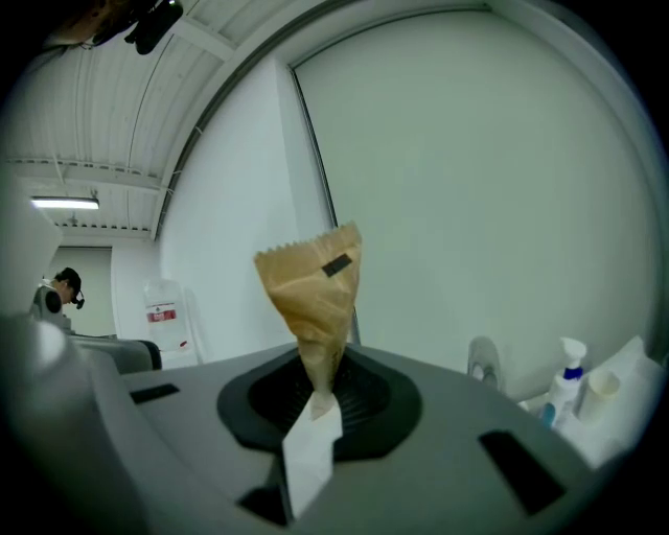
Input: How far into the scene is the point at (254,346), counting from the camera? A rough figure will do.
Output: approximately 44 centimetres
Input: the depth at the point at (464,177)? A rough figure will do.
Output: approximately 30 centimetres
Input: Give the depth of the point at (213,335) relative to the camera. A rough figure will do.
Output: approximately 62 centimetres
